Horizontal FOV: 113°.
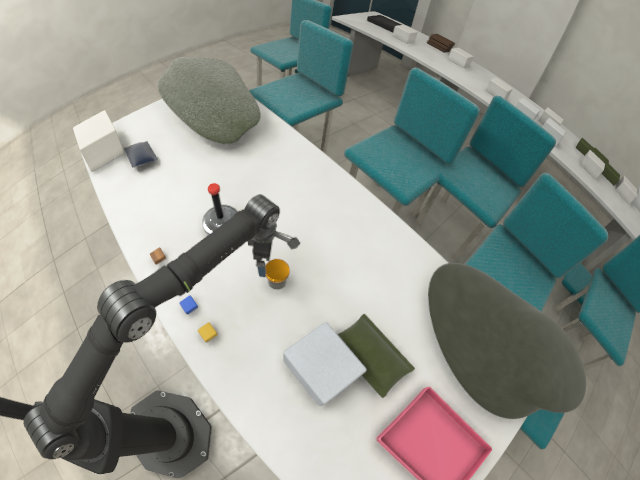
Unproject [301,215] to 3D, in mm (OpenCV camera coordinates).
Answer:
(-73, -97, 1284)

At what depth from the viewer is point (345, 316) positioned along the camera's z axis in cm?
107.6

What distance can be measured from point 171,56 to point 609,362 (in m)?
5.58

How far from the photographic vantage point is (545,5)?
6.406 feet

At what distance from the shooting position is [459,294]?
107.1cm

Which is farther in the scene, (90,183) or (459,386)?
(90,183)

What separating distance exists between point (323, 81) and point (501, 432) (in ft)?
7.32

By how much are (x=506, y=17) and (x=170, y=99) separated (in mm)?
3178

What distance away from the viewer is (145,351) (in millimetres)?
1565

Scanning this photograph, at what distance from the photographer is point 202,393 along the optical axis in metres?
1.50

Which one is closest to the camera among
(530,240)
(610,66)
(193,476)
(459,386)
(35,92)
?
(459,386)

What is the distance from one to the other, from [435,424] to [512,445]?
116.0cm

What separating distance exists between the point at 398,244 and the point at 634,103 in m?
3.09

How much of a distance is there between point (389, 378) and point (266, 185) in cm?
90.0

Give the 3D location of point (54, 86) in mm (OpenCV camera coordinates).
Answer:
(-2931, -1695, 2442)

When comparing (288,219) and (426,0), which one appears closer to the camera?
(288,219)

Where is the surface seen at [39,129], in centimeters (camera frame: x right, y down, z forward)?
(-308.6, -121.6, 247.4)

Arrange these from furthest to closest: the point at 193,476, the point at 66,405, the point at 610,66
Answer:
1. the point at 610,66
2. the point at 193,476
3. the point at 66,405

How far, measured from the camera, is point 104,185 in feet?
4.15

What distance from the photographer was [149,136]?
1.46 m

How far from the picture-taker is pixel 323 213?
130.1 centimetres

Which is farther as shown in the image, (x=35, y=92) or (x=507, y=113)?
(x=35, y=92)

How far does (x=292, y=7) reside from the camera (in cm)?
236.9
